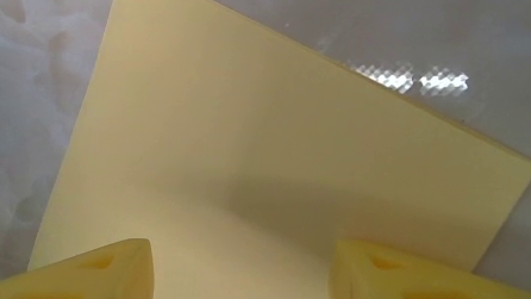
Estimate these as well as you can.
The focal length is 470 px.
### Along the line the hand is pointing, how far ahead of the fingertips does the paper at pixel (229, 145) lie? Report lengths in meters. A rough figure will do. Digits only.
0.02

